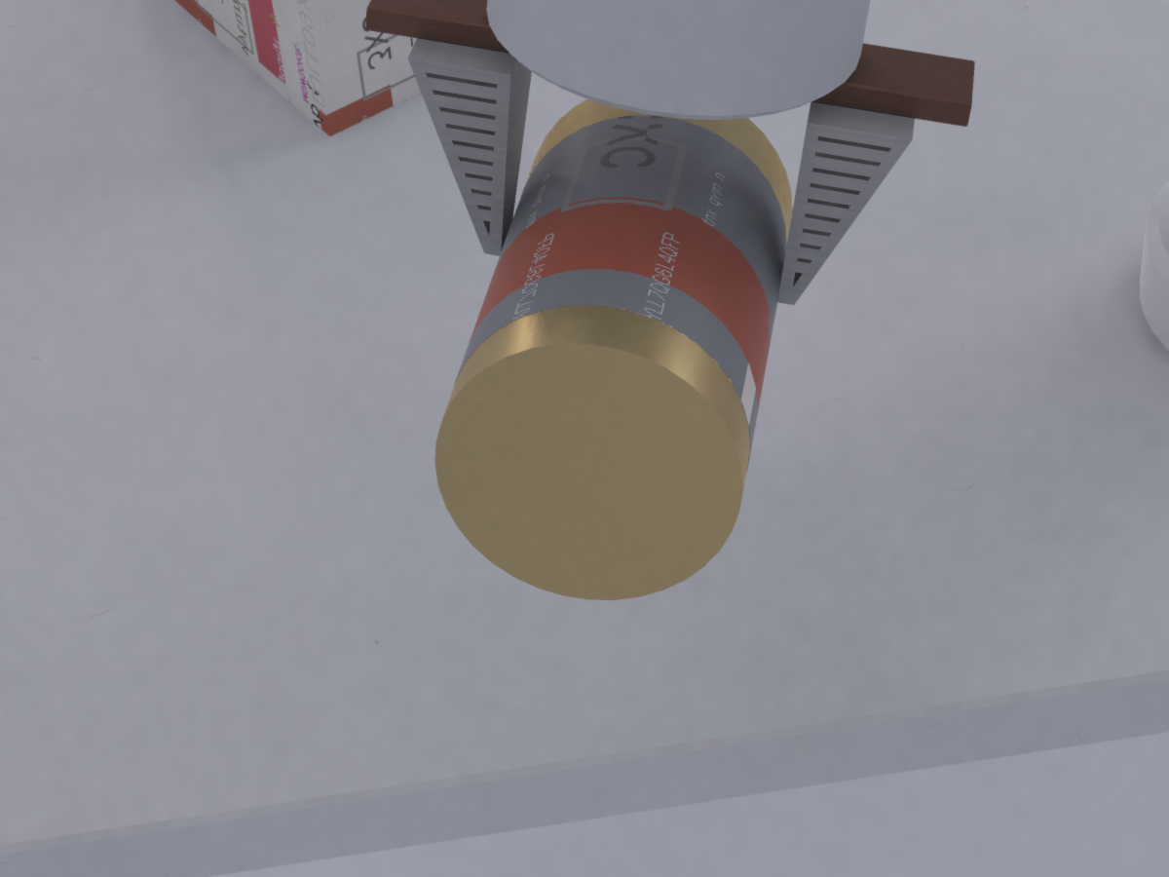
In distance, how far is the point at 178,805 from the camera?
811 millimetres

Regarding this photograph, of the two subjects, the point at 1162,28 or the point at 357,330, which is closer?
the point at 357,330

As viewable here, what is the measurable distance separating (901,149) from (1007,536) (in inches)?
12.40

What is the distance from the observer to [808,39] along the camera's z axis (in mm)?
556

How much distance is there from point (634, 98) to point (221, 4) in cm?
54.7

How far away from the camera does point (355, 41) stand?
1.021 meters

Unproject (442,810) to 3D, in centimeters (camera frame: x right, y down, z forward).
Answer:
(-4.3, 11.4, 81.9)

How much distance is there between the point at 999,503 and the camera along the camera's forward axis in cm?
88.0

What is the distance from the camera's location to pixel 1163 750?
186.8 centimetres

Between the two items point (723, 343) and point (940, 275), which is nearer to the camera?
point (723, 343)

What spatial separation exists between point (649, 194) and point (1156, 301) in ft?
1.227

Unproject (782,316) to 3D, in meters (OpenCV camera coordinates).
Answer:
(0.070, -0.043, 0.952)

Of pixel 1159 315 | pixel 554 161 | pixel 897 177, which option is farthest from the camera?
pixel 897 177

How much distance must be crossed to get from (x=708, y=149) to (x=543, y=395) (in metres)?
0.096

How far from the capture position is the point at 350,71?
102.8 centimetres

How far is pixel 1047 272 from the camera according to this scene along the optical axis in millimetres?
960

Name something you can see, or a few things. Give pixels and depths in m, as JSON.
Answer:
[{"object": "bottle", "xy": [620, 355], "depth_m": 0.540}]

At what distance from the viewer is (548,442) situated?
555 millimetres
